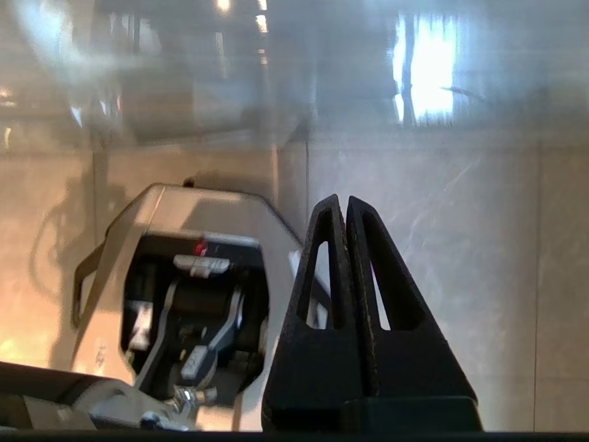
1. What is the depth value of the surface at column 450, row 137? No need to be exact. Use a full sentence.
The camera sees the surface at column 450, row 137 at a depth of 1068mm.
2. Range to the surface at column 583, row 396? No need to be exact. Use a full sentence.
From the look of it, the surface at column 583, row 396 is 1042mm from the camera.
3. Measure the surface at column 551, row 300 to the surface at column 583, row 396, straight line. No need to be exact. Use a full sentence.
distance from the surface at column 551, row 300 to the surface at column 583, row 396 is roughly 277mm
